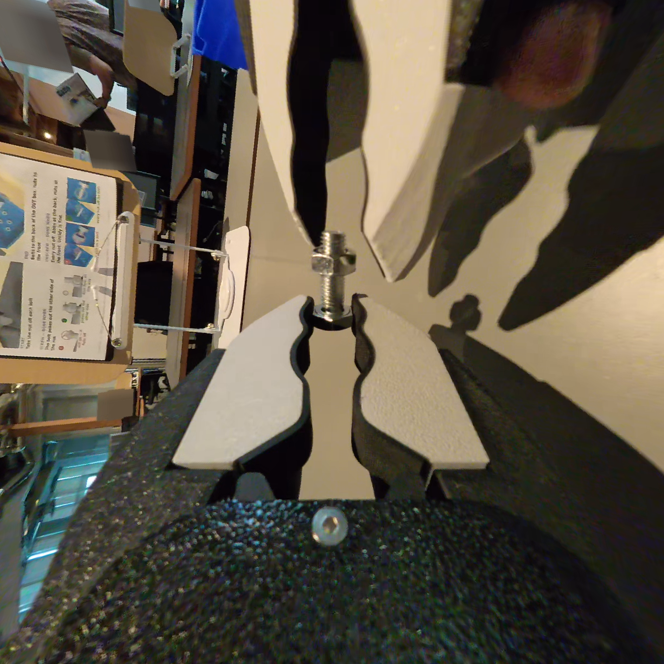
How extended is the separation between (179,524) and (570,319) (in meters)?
0.141

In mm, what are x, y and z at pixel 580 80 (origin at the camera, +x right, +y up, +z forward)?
(57, 57, 66)

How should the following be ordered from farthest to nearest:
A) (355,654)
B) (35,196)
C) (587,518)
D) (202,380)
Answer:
(35,196) → (587,518) → (202,380) → (355,654)

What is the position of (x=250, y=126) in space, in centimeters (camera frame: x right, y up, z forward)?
(-13.3, 33.6, 47.8)

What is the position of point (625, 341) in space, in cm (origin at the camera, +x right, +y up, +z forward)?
(10.2, -0.3, 10.3)

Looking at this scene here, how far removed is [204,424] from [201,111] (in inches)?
77.24

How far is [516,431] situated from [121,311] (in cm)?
55.2

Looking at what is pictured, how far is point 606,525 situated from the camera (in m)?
0.106

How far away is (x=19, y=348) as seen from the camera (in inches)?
17.45

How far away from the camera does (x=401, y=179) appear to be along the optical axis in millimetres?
73

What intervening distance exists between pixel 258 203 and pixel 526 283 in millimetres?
393

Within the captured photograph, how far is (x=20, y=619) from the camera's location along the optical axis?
16.564 feet

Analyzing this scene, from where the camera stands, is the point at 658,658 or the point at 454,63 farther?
the point at 658,658

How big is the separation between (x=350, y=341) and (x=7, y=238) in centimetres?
52.7

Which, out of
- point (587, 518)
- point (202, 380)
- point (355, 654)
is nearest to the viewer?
point (355, 654)

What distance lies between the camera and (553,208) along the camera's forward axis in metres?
0.122

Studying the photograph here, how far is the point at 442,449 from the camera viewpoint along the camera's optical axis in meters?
0.067

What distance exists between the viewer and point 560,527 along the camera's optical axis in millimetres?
55

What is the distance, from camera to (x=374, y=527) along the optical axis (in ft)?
0.166

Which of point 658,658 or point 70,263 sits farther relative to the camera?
point 70,263

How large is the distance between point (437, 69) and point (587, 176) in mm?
97

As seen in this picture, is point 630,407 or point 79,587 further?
point 630,407

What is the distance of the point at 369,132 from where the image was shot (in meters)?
0.074
